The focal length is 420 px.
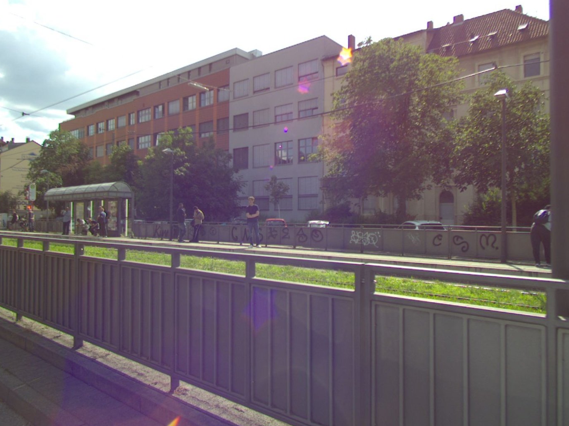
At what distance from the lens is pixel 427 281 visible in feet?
34.6

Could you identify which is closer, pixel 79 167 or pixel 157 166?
pixel 157 166

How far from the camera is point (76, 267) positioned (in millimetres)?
11990

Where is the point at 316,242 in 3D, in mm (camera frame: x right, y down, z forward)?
(1176, 1055, 15727)

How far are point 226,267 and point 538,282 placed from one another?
7.84 meters

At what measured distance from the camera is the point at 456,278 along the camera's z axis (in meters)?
10.4

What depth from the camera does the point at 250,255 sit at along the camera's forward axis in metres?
14.4

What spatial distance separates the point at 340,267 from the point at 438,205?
28.8 m

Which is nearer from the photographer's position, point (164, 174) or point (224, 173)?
point (164, 174)

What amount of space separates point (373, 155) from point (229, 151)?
31.3 m

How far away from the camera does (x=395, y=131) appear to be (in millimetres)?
25443

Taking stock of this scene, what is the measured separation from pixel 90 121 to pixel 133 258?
70.2 metres

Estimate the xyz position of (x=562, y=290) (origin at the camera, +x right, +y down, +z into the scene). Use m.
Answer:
(5.73, 1.55, 9.19)

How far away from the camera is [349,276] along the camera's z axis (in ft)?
35.4

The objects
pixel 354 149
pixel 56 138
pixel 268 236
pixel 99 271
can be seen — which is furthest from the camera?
pixel 56 138

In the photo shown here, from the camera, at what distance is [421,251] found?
13406mm

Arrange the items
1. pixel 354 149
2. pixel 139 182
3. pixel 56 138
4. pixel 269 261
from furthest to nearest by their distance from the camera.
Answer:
pixel 56 138
pixel 139 182
pixel 354 149
pixel 269 261

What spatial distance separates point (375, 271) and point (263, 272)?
3.07 m

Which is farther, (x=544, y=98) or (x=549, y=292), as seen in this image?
(x=544, y=98)

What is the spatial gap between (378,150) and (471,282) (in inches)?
605

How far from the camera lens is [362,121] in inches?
1038

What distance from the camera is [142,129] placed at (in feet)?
215

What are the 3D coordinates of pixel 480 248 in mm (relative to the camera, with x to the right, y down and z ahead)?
(5574, 973, 12447)
